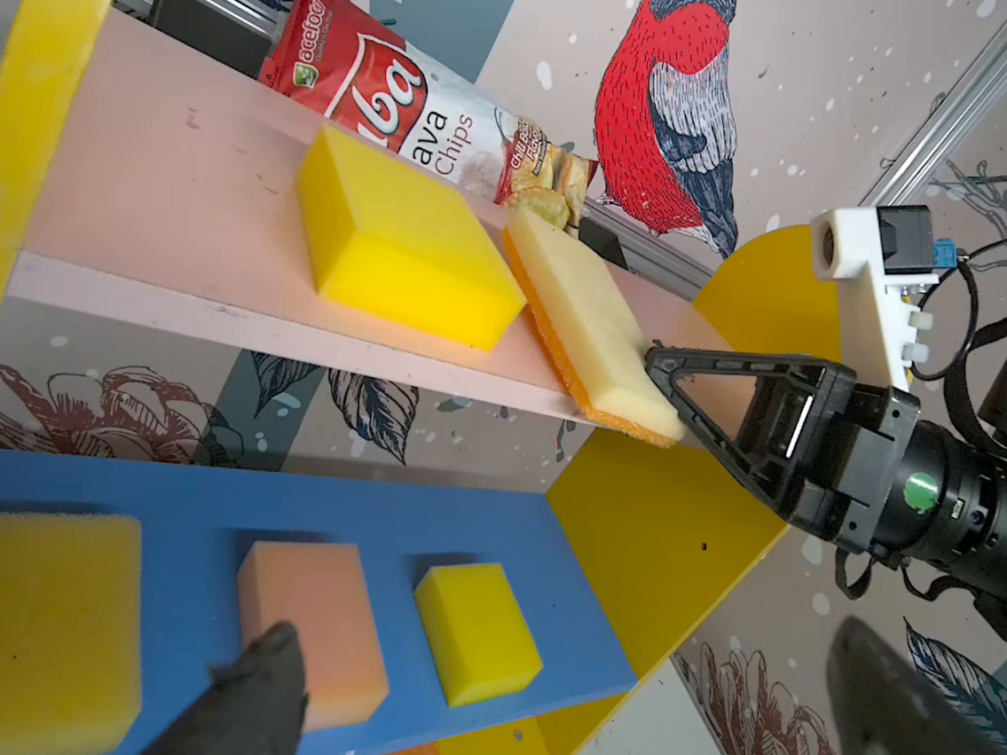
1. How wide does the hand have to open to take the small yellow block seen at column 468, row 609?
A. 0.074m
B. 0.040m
A
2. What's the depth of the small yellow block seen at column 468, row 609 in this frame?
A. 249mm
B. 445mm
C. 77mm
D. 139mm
B
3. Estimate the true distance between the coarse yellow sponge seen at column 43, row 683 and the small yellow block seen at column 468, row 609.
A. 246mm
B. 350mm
A
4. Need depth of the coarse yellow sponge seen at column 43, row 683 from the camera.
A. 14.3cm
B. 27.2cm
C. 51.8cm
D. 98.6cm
B
